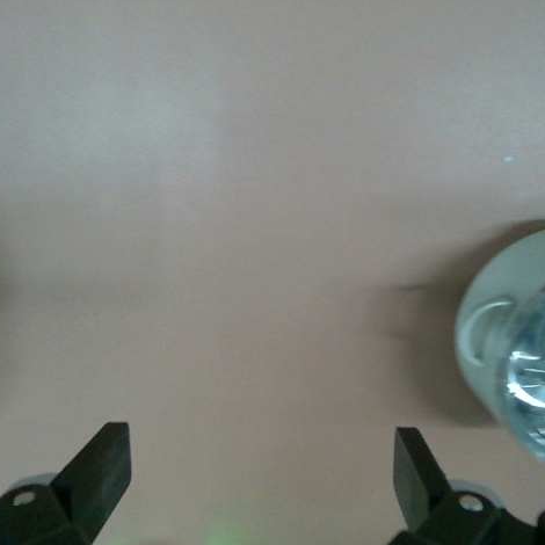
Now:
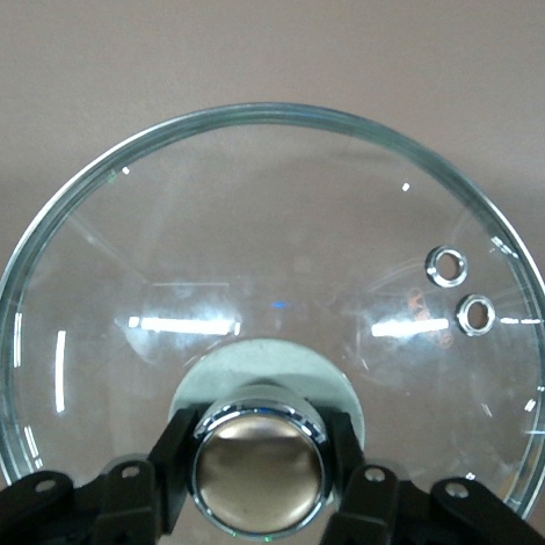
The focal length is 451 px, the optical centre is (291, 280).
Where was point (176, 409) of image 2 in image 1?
moved
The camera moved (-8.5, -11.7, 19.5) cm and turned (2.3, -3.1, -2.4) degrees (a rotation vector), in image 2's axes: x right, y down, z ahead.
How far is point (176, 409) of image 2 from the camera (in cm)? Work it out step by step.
In image 1: it moved, so can't triangulate
Depth by eye ≈ 15.9 cm
